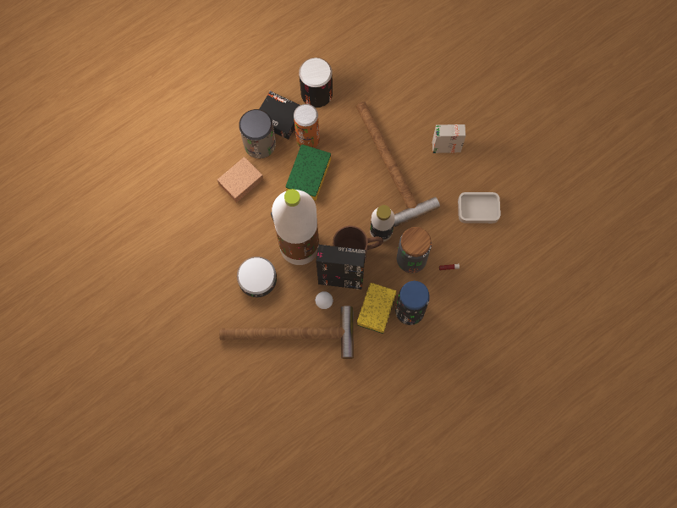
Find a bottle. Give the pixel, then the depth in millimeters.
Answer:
(382,223), 1934 millimeters

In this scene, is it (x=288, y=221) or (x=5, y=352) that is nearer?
(x=288, y=221)

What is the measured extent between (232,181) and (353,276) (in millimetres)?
367

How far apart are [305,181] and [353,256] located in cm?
28.3

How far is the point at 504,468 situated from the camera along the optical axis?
6.187 ft

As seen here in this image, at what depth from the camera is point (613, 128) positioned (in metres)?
2.109

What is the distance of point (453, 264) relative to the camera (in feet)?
6.582

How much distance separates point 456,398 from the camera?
1929 mm

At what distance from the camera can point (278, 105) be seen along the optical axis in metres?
2.095

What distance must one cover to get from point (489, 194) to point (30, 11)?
3.884ft

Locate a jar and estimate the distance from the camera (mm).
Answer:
[412, 302], 1840 mm

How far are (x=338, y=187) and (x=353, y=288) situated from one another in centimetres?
23.9

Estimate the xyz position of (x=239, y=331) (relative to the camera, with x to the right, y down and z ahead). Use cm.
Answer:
(-21.0, 16.5, 194.8)

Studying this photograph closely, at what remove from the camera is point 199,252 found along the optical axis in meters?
2.026

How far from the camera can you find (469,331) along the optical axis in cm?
197.1

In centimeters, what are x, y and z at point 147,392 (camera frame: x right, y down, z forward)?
(-40.4, 29.3, 193.6)

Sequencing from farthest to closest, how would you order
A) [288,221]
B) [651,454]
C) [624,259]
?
[624,259], [651,454], [288,221]

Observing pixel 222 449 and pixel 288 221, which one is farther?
pixel 222 449

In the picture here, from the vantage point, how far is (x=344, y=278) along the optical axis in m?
1.928
